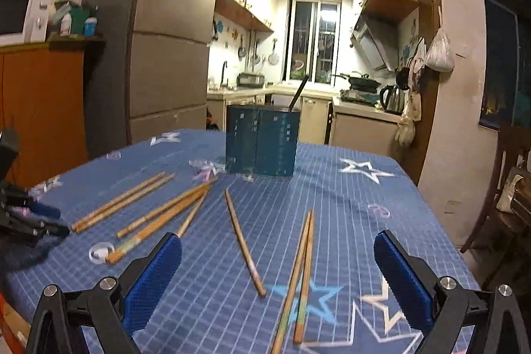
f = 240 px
The width of the holder is 14.5 cm.
Between the fridge and the single chopstick, the one that comes first in depth is the single chopstick.
Taking depth into account, the fridge at (165, 39) and the holder at (262, 145) are 78.4 cm apart.
Measured from the camera, the holder is 46.4 cm away.
